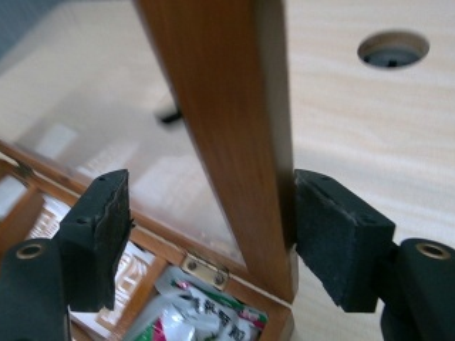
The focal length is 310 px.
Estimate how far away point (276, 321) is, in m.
0.129
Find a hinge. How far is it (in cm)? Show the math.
Position in the image: (213, 274)
Edges: (184, 260), (226, 281)
Size in pixels = sqrt((226 - 184)**2 + (281 - 260)**2) = 47 px
Real size ~ 2.4 cm
Distance from the camera = focal length * real size / size in pixels = 310 * 2.4 / 47 = 15.8 cm
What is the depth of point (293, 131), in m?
0.241
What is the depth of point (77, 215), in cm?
7.3
